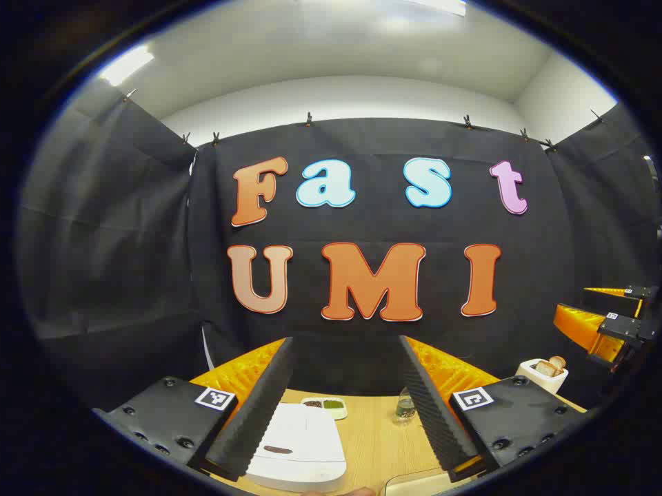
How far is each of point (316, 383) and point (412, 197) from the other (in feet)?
3.09

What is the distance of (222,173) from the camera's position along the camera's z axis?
3.487 feet

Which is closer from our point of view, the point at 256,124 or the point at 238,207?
the point at 238,207

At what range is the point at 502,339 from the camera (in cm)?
54.0

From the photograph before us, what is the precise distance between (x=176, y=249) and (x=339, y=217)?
828 mm

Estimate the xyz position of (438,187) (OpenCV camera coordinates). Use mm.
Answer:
(409, -265, 742)

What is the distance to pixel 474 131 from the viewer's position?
0.73 metres

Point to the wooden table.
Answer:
(378, 441)

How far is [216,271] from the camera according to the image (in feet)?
3.33

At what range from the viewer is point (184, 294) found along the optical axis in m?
0.91

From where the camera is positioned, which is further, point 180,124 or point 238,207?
point 180,124

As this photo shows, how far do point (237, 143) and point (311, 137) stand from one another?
18.47 inches

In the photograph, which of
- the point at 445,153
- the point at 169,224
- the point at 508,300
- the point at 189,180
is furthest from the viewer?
the point at 189,180

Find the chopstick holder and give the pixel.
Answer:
[542, 375]

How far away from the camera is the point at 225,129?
1.15 m

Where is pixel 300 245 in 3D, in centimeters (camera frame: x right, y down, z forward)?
(-11.9, -1.1, 84.8)

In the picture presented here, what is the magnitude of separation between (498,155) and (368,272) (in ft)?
2.64

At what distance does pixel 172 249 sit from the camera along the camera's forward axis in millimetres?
886

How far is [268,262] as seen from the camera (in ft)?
2.92

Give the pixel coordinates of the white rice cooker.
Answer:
(297,448)
